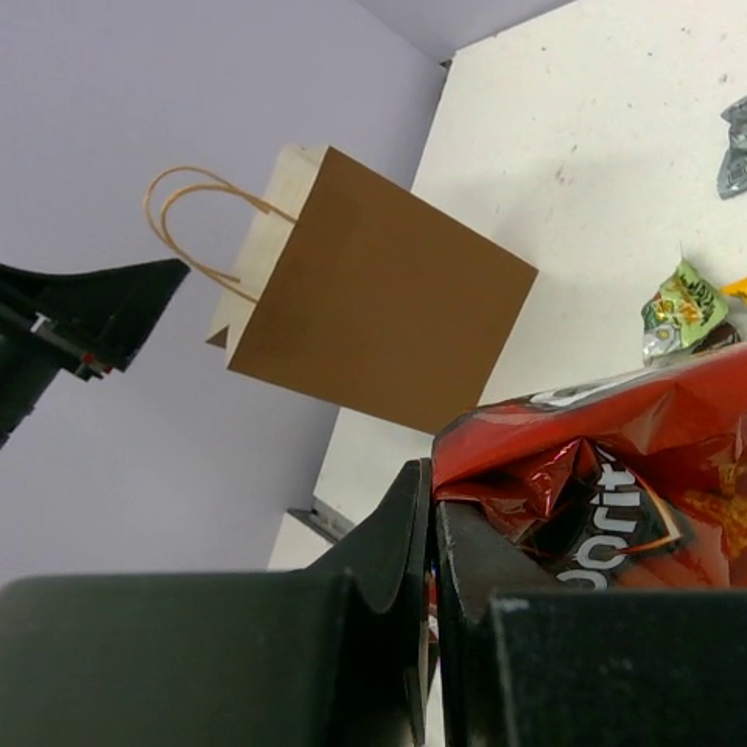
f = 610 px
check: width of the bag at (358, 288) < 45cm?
Yes.
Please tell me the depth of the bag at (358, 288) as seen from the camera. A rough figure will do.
55cm.
